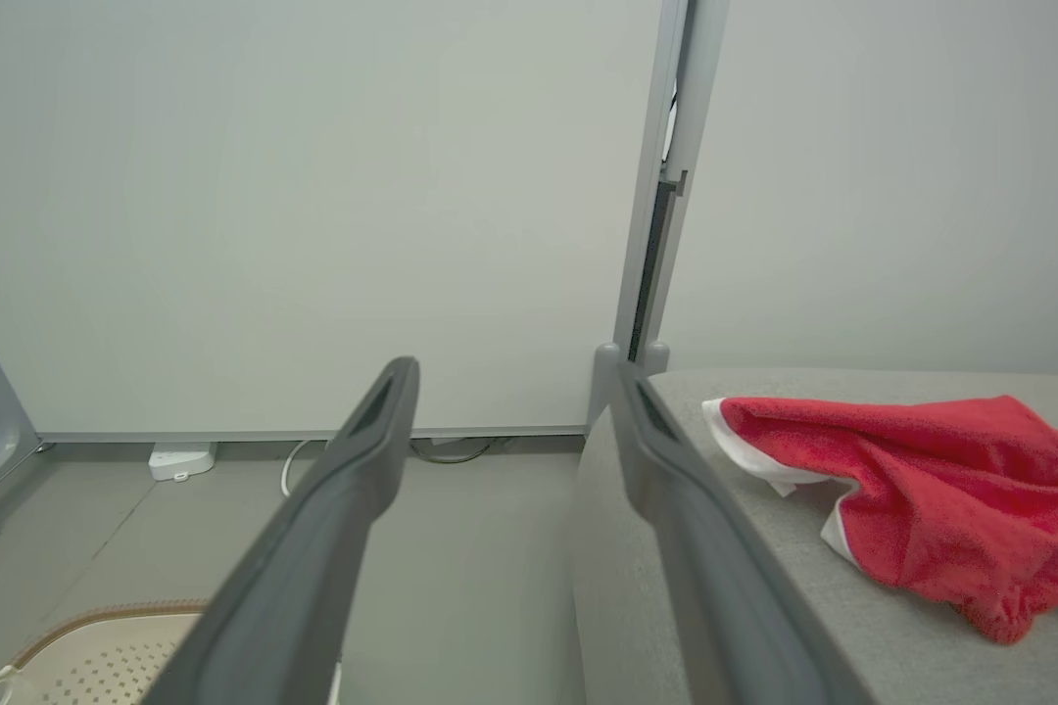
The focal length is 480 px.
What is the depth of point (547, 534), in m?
0.71
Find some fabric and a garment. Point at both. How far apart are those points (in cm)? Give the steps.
Fabric: at (925, 659), depth ≈ 21.3 cm
Garment: at (989, 517), depth ≈ 20.5 cm
Difference in the image plane ≈ 7.3 cm
Depth difference = 21.3 - 20.5 = 0.8 cm
Total distance = sqrt(difference in the image plane^2 + depth difference^2) = sqrt(7.3^2 + 0.8^2) = 7.3 cm
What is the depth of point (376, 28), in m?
0.51
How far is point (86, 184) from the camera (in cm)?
56.5
